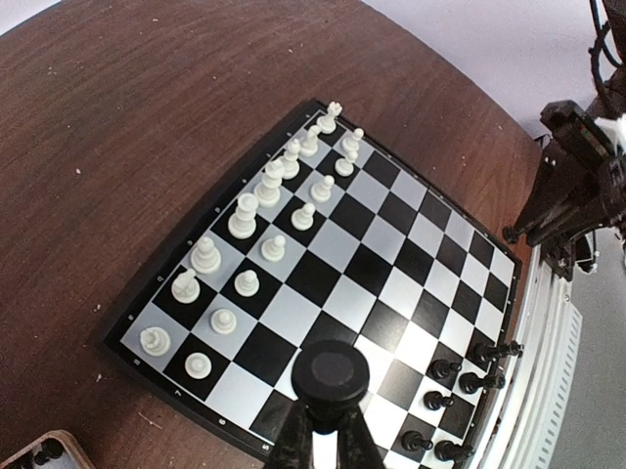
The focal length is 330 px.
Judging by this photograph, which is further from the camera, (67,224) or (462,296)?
(462,296)

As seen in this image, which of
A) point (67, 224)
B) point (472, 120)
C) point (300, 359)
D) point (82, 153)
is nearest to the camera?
point (300, 359)

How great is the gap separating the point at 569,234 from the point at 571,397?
8.77 inches

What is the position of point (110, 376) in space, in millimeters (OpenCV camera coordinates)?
(-138, 86, 173)

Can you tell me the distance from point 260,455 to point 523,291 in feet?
1.05

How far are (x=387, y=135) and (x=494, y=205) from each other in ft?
0.51

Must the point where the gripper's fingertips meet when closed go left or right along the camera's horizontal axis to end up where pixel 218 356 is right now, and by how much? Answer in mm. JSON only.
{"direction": "left", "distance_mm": 65}

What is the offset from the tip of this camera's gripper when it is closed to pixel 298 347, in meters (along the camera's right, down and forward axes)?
(-0.016, 0.015, 0.115)

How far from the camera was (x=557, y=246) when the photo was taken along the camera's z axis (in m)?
0.37

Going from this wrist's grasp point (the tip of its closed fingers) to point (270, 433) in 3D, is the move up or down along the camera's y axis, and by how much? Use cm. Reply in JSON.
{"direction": "down", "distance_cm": 6.5}

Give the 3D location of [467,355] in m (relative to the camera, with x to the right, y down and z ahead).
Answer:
(0.122, 0.094, 0.249)

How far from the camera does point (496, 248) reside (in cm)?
30.9

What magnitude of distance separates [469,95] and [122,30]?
1.619 ft

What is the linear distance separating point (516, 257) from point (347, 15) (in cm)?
42.0

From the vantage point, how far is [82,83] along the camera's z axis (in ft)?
0.78

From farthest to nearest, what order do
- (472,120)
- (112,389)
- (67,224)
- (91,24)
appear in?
(472,120) → (91,24) → (67,224) → (112,389)

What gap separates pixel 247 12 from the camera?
0.35m

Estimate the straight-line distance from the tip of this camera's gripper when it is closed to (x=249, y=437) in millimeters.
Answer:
116

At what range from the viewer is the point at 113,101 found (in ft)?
0.80

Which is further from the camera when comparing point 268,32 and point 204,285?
point 268,32

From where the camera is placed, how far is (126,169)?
0.743 ft

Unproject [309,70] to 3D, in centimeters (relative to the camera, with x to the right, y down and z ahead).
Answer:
(-1.4, -19.6, 33.7)

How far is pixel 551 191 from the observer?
19.2 centimetres

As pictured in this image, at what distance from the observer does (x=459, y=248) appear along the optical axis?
0.947 feet

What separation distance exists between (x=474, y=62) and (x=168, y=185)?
523 millimetres

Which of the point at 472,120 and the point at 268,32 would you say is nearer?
the point at 268,32

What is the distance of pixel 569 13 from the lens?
1.053 feet
